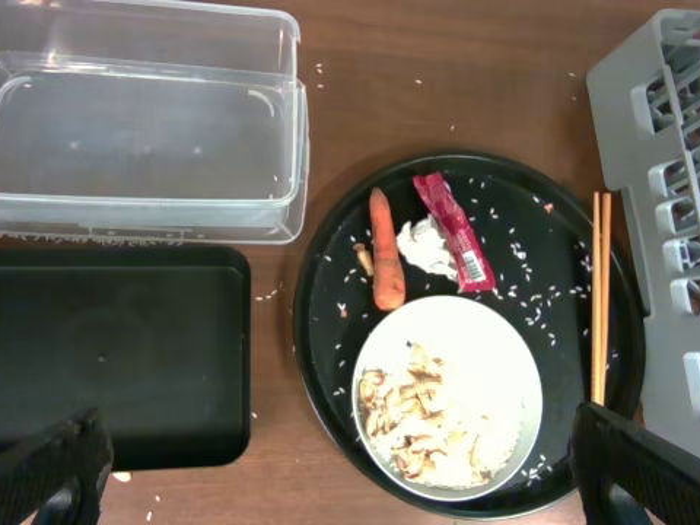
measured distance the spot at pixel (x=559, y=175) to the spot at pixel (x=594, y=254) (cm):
10.4
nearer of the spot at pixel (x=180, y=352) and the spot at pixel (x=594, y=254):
spot at pixel (x=180, y=352)
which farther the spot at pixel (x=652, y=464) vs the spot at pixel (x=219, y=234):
spot at pixel (x=219, y=234)
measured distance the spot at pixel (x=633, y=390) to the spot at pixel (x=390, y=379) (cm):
25.6
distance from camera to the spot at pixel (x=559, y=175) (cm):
55.2
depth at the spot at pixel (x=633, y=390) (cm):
48.6
